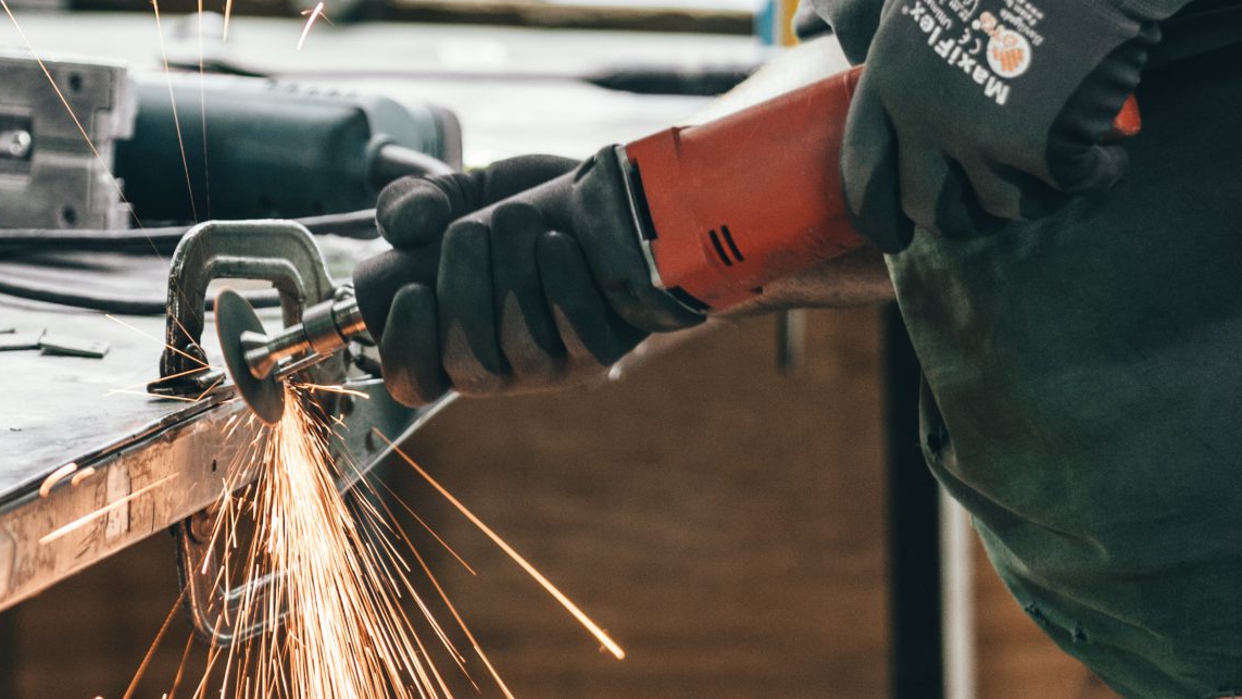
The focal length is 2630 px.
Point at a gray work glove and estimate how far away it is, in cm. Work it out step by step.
Position in the image: (509, 277)
Endpoints: (363, 310), (643, 257)
Apparent size = √((643 − 363)² + (310 − 257)²) = 285 px
True size ≈ 11.5 cm
Distance from the camera = focal length × true size ÷ apparent size = 2630 × 11.5 ÷ 285 = 106.1 cm
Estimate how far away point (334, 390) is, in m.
1.067
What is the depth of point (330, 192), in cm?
136.4
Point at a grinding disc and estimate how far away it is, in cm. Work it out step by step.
Position in the image: (238, 354)
Endpoints: (223, 291), (270, 421)
Apparent size = √((270 − 223)² + (421 − 291)²) = 138 px
True size ≈ 5.3 cm
Distance from the camera = focal length × true size ÷ apparent size = 2630 × 5.3 ÷ 138 = 101.0 cm
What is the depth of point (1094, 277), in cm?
104.9
